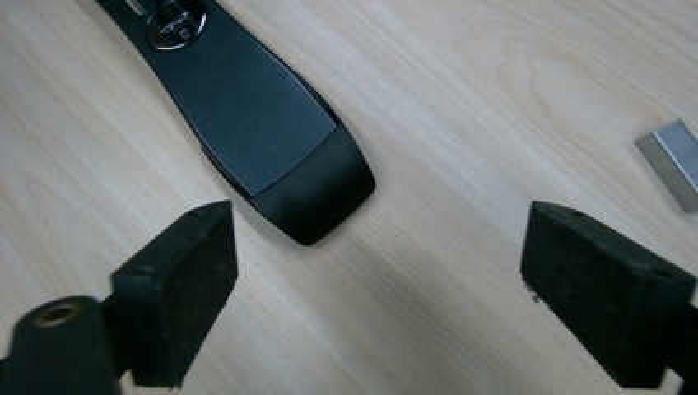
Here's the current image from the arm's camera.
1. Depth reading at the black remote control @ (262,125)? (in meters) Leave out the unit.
0.138
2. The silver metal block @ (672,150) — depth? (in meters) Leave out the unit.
0.134
